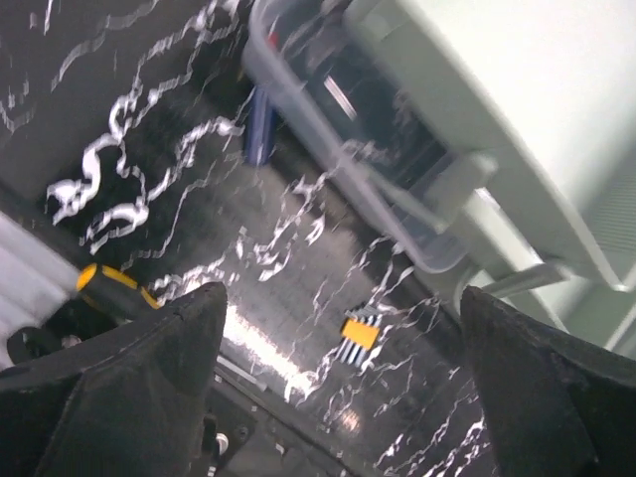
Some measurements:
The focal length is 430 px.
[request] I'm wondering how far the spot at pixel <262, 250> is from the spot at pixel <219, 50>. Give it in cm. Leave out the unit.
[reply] 16.7
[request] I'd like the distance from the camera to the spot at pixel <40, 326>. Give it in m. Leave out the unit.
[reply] 0.347
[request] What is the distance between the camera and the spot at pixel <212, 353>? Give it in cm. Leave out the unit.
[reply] 13.9
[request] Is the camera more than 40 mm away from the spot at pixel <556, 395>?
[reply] yes
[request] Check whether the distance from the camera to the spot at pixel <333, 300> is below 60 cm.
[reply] yes
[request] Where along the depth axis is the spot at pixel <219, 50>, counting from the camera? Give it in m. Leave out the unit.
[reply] 0.347
